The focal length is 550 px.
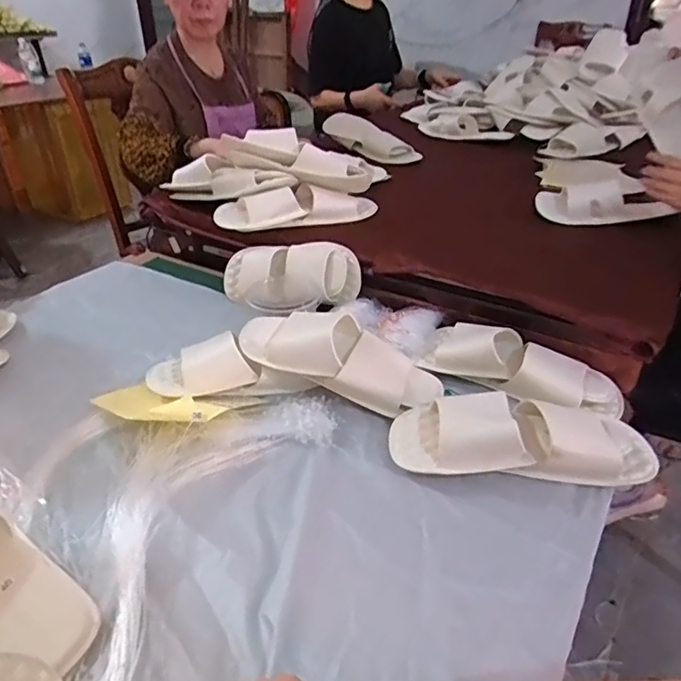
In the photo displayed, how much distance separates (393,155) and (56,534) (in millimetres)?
1103

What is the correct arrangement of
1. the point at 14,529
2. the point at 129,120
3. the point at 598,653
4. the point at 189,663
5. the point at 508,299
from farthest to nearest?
the point at 129,120 → the point at 598,653 → the point at 508,299 → the point at 14,529 → the point at 189,663

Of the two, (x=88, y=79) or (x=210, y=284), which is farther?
(x=88, y=79)

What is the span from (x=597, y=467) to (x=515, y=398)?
154mm

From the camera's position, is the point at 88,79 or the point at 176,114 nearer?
the point at 176,114

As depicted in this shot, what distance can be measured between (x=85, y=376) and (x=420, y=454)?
1.607 ft

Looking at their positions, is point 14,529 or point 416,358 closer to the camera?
point 14,529

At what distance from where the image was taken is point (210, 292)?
39.32 inches

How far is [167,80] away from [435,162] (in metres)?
0.678

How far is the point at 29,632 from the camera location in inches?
18.31

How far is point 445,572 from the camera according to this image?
0.536 metres

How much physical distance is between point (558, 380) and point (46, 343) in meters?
0.766

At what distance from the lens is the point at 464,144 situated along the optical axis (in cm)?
148.5

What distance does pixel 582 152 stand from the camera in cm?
142.3

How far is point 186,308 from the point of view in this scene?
970 millimetres

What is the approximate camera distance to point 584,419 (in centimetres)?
67.4

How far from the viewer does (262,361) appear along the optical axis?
713 millimetres

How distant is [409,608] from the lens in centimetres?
51.0

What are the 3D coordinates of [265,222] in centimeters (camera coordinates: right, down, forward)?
(-13.2, -20.9, 98.1)

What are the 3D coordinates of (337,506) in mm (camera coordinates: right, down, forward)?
(-3, 181, 601)

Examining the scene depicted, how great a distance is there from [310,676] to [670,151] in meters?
0.945

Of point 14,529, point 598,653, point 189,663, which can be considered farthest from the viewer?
point 598,653

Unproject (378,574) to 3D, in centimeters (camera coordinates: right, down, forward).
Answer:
(3.7, 22.8, 54.0)
